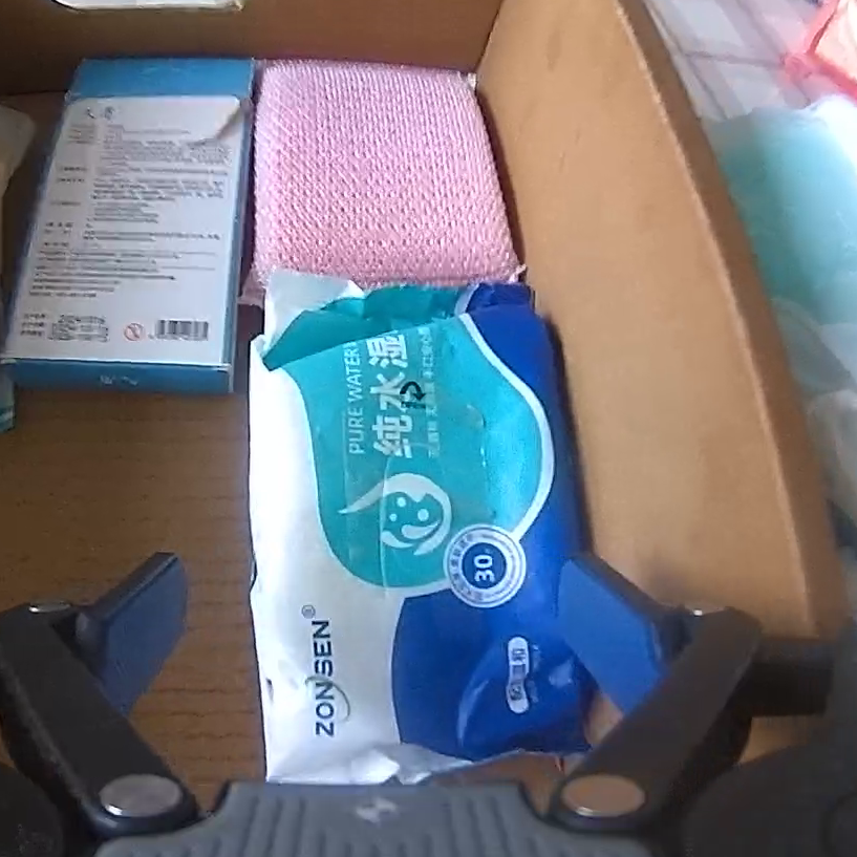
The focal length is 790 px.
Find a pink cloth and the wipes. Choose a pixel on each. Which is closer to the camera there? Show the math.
Pink cloth: pixel (383, 174), depth: about 25.3 cm
Wipes: pixel (420, 520), depth: about 18.4 cm
Depths: 18.4 < 25.3
Answer: wipes
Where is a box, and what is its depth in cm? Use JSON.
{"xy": [682, 258], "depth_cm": 16.6}
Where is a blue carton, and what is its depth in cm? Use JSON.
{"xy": [136, 227], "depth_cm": 23.9}
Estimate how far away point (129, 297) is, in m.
0.228
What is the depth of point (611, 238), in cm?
19.8
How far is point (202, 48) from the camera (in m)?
0.279
